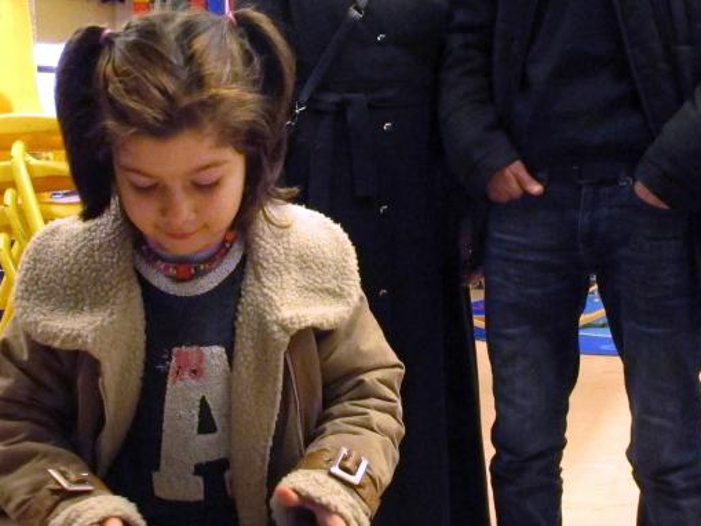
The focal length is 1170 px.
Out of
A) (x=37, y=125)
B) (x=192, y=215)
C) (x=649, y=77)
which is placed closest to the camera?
(x=192, y=215)

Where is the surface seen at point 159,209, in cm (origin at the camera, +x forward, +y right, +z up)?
(120, -20, 5)

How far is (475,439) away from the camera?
77.4 inches

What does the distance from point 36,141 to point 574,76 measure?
0.94 m

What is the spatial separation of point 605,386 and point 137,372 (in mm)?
3254

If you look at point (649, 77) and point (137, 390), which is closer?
point (137, 390)

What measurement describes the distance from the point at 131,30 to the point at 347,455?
503 millimetres

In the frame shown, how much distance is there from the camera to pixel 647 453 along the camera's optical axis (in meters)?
1.73

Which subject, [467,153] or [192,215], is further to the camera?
[467,153]

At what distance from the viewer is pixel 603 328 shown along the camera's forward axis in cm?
537

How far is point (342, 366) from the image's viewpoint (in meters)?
1.26

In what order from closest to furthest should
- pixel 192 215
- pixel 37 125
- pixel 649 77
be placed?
pixel 192 215 < pixel 649 77 < pixel 37 125

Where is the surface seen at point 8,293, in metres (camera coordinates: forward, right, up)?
(1.99, -0.59, -0.05)

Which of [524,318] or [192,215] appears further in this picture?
[524,318]

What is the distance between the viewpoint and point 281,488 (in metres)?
1.10

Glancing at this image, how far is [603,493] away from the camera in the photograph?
9.95ft

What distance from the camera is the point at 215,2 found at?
8609 mm

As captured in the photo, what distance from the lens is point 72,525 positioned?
1.06 meters

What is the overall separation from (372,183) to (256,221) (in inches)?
22.2

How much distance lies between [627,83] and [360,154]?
1.36 feet

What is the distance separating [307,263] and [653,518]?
2.50 ft

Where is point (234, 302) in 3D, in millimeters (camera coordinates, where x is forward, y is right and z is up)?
(1253, -124, -42)

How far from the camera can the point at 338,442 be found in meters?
1.20
